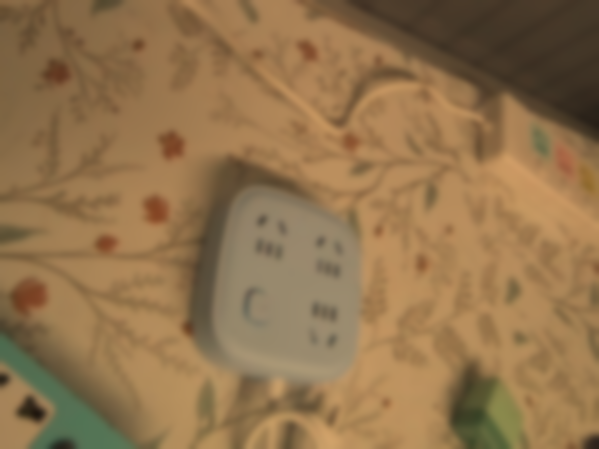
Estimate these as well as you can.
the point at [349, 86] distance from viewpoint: 417 mm
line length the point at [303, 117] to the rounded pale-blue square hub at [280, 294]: 140 mm
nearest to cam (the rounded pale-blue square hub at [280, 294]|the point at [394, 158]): the rounded pale-blue square hub at [280, 294]
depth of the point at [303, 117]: 380 mm
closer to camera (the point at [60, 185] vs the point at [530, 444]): the point at [60, 185]
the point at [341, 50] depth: 423 mm
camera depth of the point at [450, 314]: 414 mm
